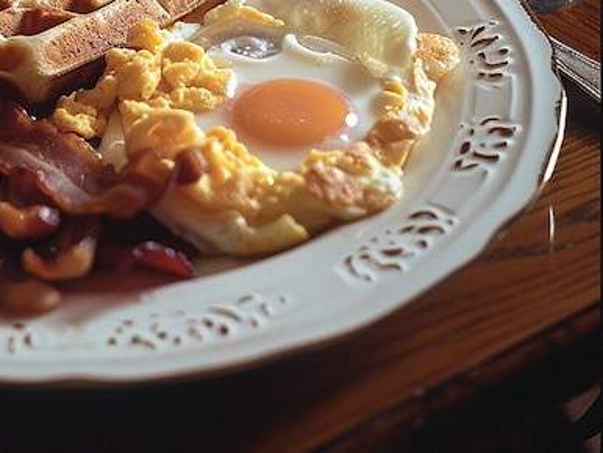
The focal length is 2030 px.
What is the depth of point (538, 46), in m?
0.635
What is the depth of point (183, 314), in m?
0.557
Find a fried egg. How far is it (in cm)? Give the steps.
Location: (272, 105)
Edge pixels: (103, 155), (456, 52)
Apparent span = sqrt((456 - 103)**2 + (155 - 52)**2) = 368 px
Real span ~ 11.2 cm
Distance from the camera = focal length * real span / apparent span = 2030 * 11.2 / 368 = 61.8 cm
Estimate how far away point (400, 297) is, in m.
0.553
